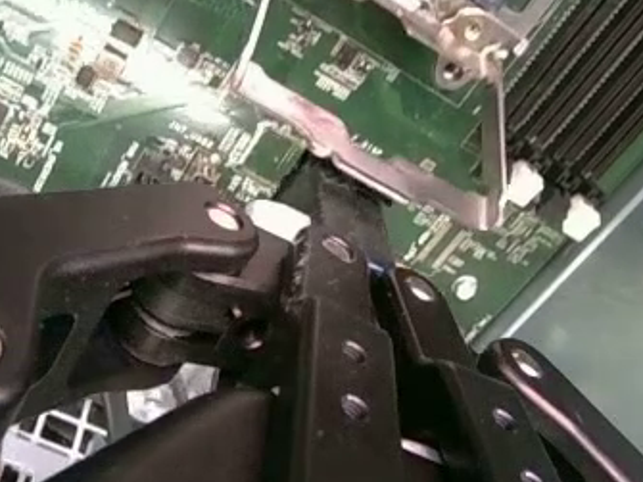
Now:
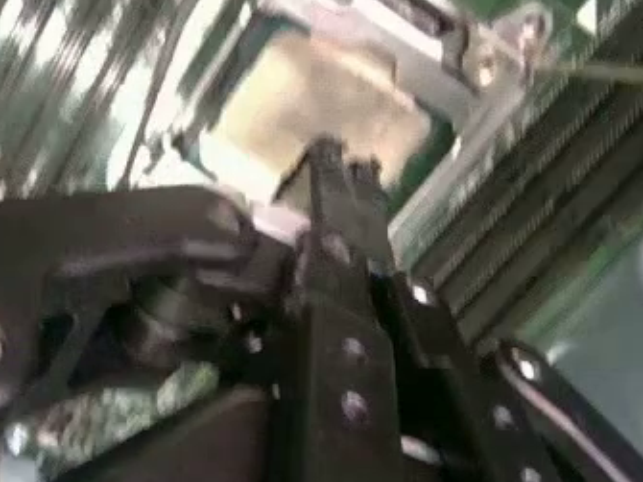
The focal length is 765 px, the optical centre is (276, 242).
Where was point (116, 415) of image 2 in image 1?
hidden
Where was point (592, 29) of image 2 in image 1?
out of view
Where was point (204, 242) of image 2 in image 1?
on the gripper
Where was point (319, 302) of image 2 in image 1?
on the gripper
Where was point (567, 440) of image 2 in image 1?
on the gripper
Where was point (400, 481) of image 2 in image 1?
on the gripper
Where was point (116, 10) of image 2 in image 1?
out of view
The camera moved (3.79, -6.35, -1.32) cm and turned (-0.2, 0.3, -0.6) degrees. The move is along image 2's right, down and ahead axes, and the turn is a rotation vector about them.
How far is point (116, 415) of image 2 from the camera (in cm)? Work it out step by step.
Same point in image 1: hidden, so can't triangulate
Depth: about 23.2 cm
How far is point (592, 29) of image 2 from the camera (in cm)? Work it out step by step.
Same point in image 1: out of view, so can't triangulate
Depth: about 17.1 cm
